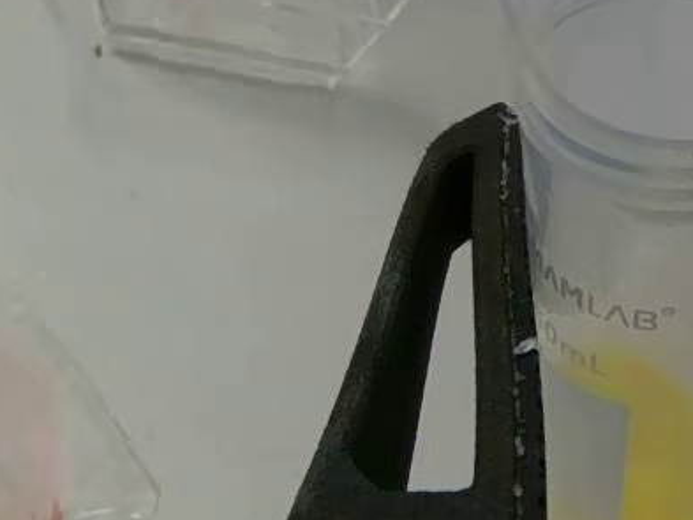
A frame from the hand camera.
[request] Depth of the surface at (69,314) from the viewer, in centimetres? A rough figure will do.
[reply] It's about 31 cm away.
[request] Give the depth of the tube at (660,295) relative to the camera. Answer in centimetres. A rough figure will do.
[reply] I'd estimate 9 cm.
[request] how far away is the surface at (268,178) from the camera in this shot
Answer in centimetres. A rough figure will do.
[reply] Looks like 37 cm.
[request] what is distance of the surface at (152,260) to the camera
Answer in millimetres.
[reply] 333 mm.
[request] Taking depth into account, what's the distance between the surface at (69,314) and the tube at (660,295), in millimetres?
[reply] About 238 mm apart.
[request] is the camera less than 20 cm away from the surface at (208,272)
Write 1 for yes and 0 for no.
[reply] 0
